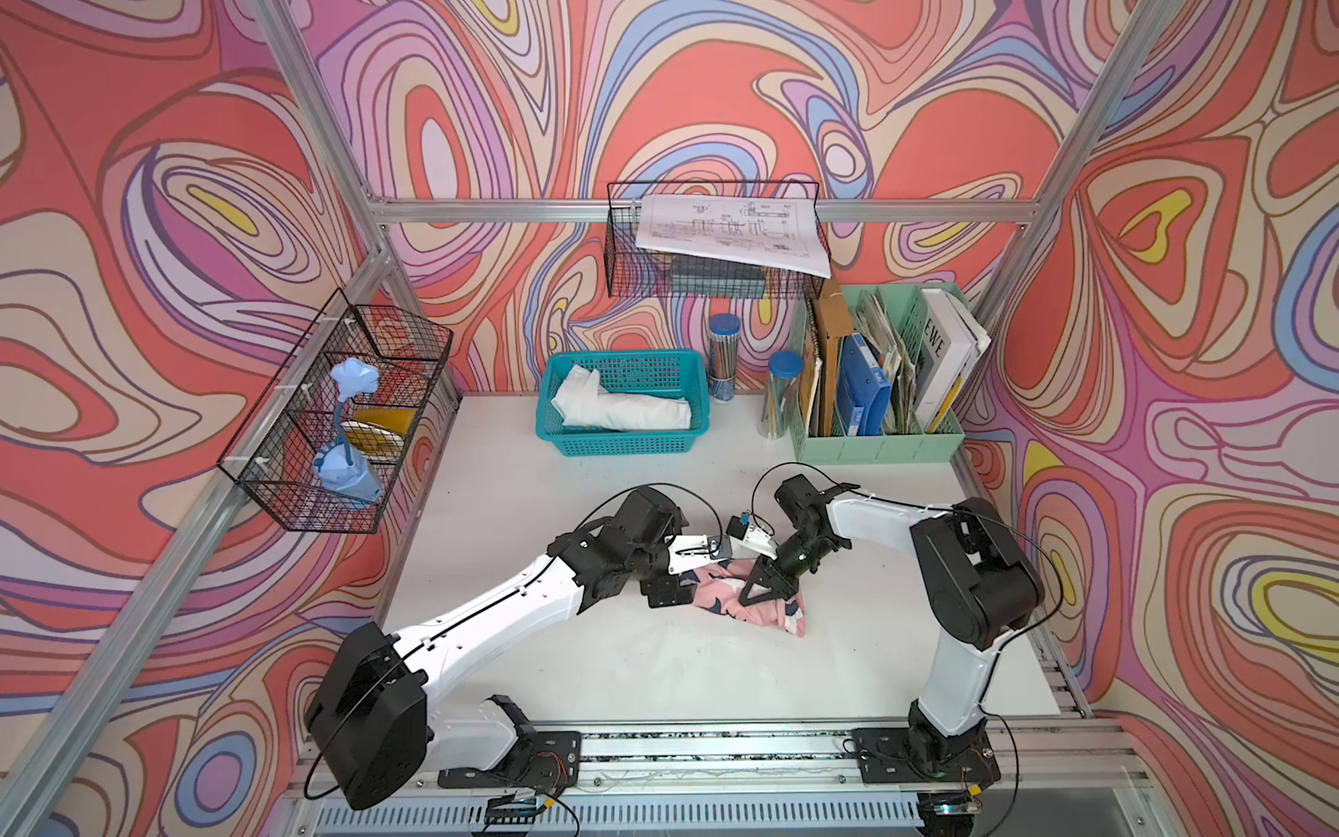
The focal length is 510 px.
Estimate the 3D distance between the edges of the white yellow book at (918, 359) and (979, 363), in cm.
10.5
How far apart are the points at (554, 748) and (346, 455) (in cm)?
50.5
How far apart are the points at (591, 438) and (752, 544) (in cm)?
39.9
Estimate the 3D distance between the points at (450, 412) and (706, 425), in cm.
64.8
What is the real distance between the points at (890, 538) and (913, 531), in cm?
7.7
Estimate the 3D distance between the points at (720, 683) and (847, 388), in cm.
59.4
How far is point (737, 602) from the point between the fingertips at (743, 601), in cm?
1.5
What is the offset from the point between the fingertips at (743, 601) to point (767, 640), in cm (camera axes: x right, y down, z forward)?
3.8, 5.8, -2.1
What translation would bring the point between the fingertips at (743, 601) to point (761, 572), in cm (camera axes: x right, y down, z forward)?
2.4, -5.9, -4.2
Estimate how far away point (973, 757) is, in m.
0.742
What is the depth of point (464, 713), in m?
0.565
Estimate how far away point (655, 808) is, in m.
0.714
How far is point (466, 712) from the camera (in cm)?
57.3
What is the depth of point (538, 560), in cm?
55.4
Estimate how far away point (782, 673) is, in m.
0.827
